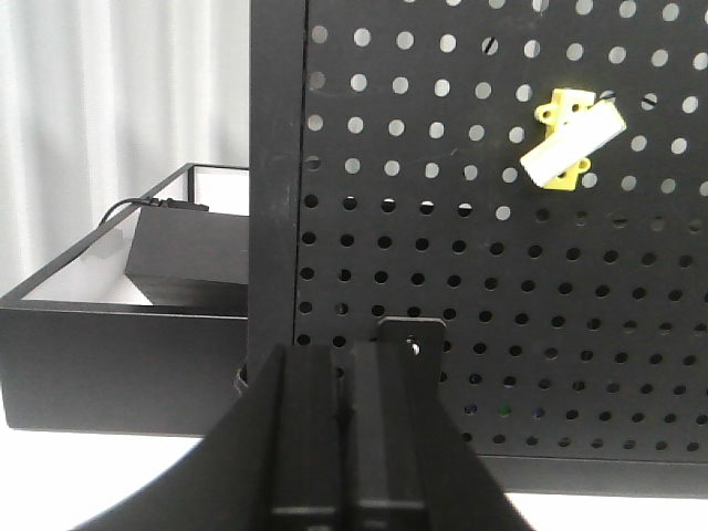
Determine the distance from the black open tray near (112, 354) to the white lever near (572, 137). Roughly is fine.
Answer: 23 cm
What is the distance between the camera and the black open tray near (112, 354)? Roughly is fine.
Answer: 27 cm
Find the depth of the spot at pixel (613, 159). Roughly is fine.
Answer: 22 cm
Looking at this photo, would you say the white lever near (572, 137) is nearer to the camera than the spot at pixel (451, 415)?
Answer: yes
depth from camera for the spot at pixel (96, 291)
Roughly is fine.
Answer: 36 cm
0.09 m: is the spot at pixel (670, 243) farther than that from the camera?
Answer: yes
